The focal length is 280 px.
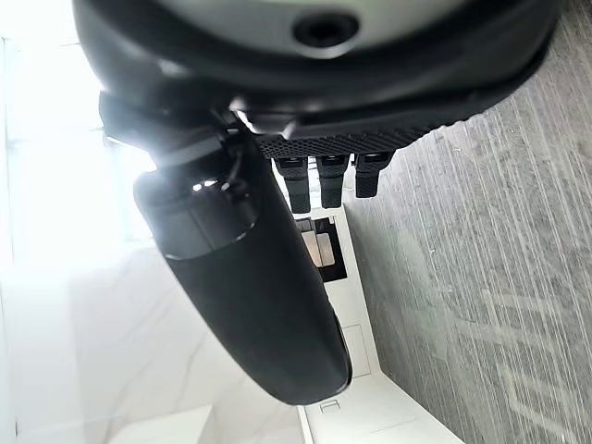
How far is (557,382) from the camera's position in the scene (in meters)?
0.783

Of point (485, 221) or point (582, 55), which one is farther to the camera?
point (485, 221)

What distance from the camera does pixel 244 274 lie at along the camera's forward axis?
0.213ft

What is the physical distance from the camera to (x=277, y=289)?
0.067 meters

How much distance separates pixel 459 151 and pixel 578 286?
21.80 inches

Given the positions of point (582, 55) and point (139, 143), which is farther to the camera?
point (582, 55)

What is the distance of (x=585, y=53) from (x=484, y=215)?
19.59 inches

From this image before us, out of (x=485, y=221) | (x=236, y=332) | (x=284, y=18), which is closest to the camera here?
(x=284, y=18)

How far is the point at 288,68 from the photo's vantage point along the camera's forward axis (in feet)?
0.154

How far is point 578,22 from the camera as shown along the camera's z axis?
0.587 m

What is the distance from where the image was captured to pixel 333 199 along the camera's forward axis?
17.7cm

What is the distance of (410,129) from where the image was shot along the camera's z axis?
0.071m

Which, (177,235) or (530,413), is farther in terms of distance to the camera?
(530,413)

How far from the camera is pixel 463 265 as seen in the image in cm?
109.4

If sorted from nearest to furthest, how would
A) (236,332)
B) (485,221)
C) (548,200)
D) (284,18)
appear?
1. (284,18)
2. (236,332)
3. (548,200)
4. (485,221)

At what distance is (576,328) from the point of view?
0.713 metres

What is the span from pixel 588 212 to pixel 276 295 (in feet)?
2.982

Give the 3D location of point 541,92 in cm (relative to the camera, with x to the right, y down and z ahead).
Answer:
(63.0, -35.3, 70.6)

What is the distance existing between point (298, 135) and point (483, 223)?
43.96 inches

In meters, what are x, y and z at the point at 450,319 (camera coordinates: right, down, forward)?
(0.684, 0.393, 1.224)

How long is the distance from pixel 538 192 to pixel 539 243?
14.3 centimetres

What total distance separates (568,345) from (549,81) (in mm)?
689

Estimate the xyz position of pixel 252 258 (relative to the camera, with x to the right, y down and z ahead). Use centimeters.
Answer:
(-1.0, 0.6, 6.4)
